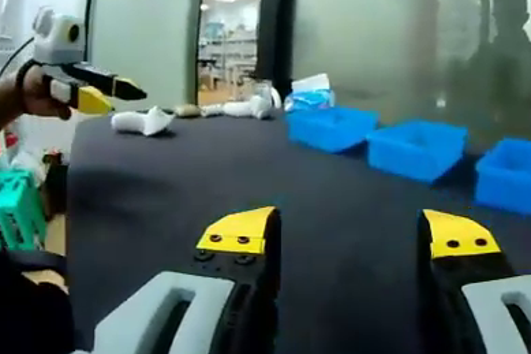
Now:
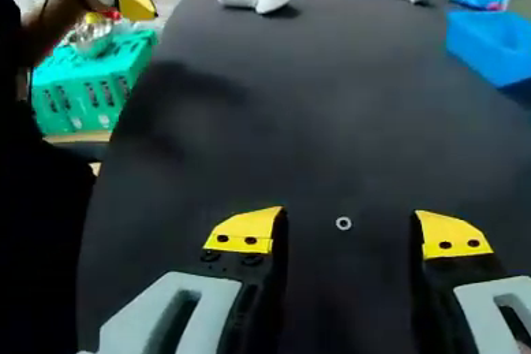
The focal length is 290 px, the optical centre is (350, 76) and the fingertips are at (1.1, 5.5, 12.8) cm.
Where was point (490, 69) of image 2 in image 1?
[327, 142]
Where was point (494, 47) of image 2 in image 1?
[324, 125]
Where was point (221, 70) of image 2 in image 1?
[136, 171]
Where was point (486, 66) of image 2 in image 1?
[323, 141]
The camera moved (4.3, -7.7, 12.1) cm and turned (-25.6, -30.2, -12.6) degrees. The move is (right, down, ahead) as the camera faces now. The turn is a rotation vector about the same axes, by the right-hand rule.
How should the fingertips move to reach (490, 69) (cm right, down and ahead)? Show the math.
Same point in image 1: (327, 142)
Lens distortion: noticeable, but triangulation still works here
With the camera's turn undone = (327, 142) rotated by (25.6, 30.2, 12.6) degrees = (491, 20)
Disparity in y = 20 - 69 = -49 px
Pixels from centre = 20 - 76 = -56 px
Depth = (focal length * move down - pixels from centre * move ahead) / disparity = (290 * (-7.7) - (-56) * 12.1) / (-49) = (-2233 - (-677.6)) / (-49) = -1555.4 / (-49) = 31.7 cm
Right of the camera ≈ 16.7 cm
Down from the camera ≈ -0.9 cm
Offset = (right, down, depth) - fingertips = (16.7, -0.9, 31.7) - (1.1, 5.5, 12.8) = (15.6, -6.4, 18.9) cm
Would the fingertips close on that exact spot? no
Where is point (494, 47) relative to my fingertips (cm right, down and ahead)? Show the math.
Same point in image 1: (324, 125)
Lens distortion: too large to triangulate
Depth by eye ≈ 31.0 cm
Right of the camera ≈ 16.9 cm
Down from the camera ≈ -3.4 cm
Offset = (right, down, depth) - fingertips = (16.9, -3.4, 31.0) - (1.1, 5.5, 12.8) = (15.8, -8.9, 18.2) cm
Would the fingertips close on that exact spot? no
